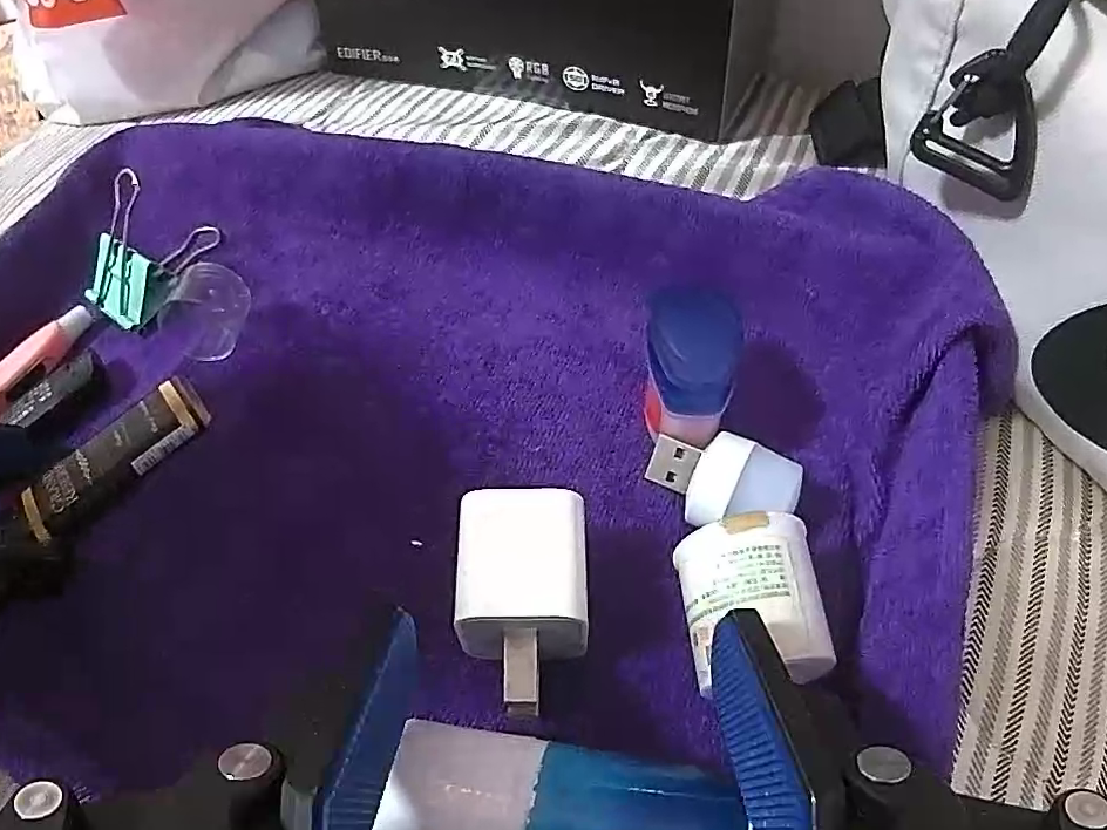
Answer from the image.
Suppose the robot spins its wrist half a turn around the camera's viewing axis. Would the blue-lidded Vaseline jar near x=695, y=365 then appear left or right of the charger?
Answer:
left
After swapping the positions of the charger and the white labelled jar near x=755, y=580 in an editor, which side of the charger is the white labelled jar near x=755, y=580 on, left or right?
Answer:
left
